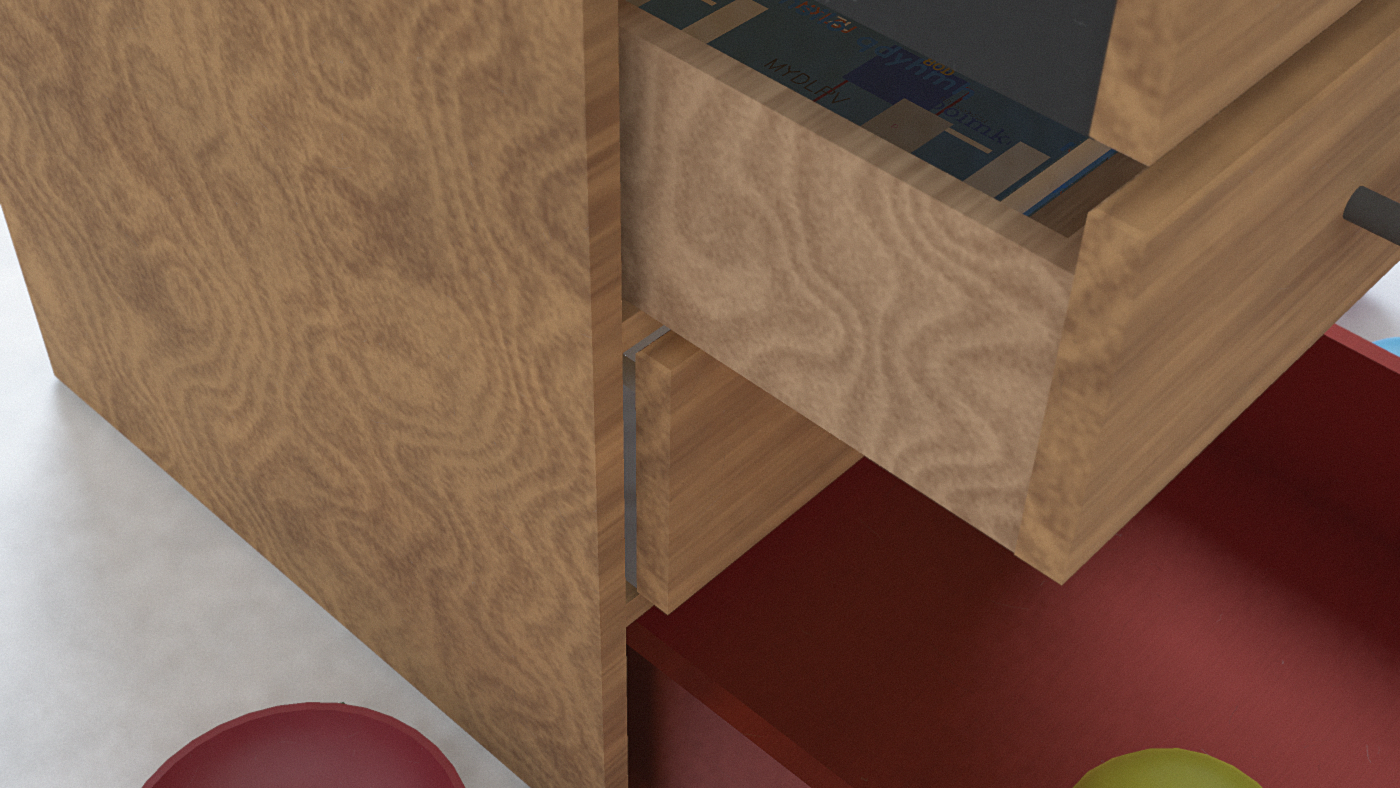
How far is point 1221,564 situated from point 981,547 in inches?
3.41

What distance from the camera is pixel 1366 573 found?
649mm

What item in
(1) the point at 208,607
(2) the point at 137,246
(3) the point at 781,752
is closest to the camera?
(3) the point at 781,752

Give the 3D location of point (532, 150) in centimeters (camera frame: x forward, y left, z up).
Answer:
(39.7, 3.7, 5.4)

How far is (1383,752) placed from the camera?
0.593m

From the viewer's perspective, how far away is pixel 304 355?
541mm

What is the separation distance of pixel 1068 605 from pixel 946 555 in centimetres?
4.7

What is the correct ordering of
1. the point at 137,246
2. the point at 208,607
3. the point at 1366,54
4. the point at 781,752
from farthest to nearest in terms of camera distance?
the point at 208,607 → the point at 137,246 → the point at 781,752 → the point at 1366,54

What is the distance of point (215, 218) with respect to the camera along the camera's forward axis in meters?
0.536

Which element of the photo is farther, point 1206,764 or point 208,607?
point 208,607

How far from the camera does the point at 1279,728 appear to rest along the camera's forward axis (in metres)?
0.599

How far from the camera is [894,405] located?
1.250ft

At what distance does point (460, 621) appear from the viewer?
562 mm

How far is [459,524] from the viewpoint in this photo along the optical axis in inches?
20.68

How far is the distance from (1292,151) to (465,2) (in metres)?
0.173

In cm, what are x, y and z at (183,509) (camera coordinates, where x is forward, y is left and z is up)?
(67.9, 19.5, -4.4)

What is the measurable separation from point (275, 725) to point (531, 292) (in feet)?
0.739

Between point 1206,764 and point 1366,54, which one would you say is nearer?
point 1366,54

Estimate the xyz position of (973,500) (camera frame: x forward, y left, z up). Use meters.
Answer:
(0.379, -0.058, -0.022)

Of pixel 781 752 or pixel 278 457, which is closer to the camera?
pixel 781 752

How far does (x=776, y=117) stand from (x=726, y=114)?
1.5cm

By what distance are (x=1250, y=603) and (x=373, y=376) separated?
0.323 metres

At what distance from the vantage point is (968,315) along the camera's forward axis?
350 millimetres
